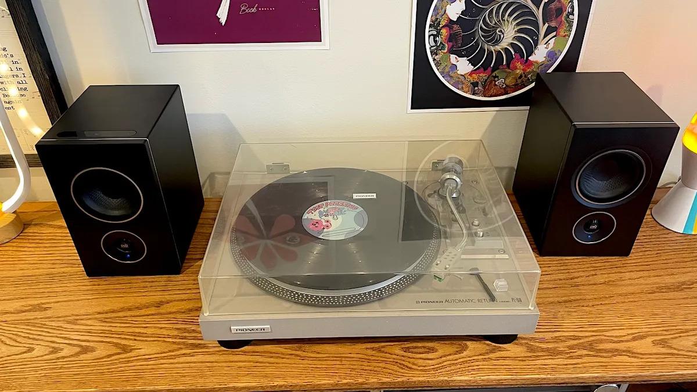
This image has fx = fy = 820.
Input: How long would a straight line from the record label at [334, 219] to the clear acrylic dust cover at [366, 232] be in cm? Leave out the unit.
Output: 5.4
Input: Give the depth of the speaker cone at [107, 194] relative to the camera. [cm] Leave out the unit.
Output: 117.6
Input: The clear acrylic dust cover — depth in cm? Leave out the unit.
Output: 116.8
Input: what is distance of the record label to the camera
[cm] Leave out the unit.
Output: 119.2
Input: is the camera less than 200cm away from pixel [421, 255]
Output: Yes.
